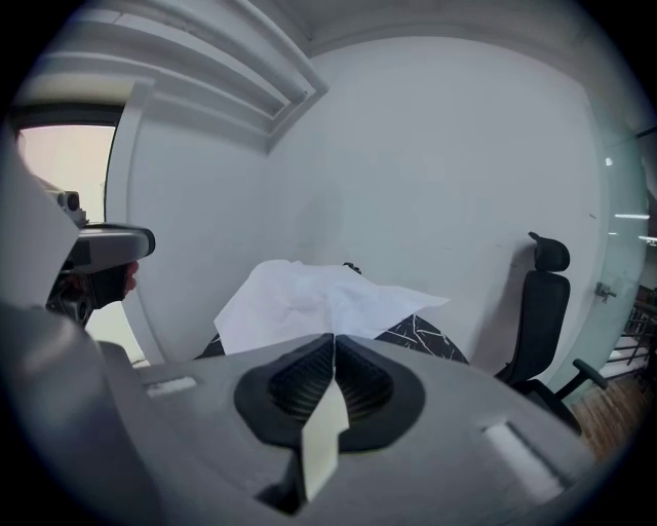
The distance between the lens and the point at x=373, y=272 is 883 mm.
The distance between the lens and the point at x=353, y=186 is 845 mm.
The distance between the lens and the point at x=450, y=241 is 675 mm.
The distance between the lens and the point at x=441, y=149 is 601 mm.
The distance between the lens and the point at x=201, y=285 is 856 mm.
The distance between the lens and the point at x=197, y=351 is 832 mm.
